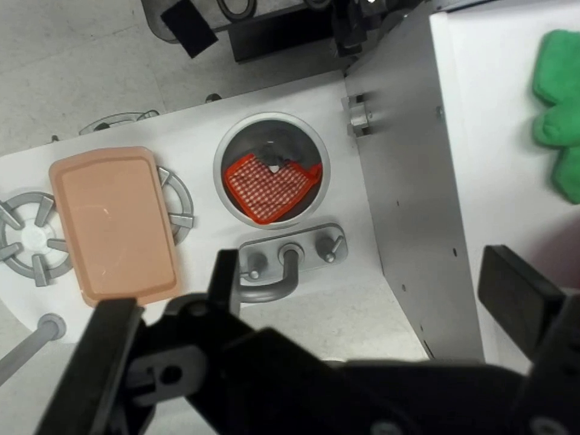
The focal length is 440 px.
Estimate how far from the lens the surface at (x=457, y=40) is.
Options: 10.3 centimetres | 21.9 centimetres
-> 21.9 centimetres
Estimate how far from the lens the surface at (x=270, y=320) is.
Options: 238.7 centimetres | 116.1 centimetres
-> 116.1 centimetres
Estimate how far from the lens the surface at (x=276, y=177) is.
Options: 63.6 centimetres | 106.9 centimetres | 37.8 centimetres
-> 63.6 centimetres
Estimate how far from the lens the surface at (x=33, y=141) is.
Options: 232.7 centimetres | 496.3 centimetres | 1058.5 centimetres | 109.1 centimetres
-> 109.1 centimetres
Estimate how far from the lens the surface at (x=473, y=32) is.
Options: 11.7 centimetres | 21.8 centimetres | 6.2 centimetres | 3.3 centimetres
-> 21.8 centimetres
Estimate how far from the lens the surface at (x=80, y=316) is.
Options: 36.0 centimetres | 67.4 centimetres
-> 67.4 centimetres
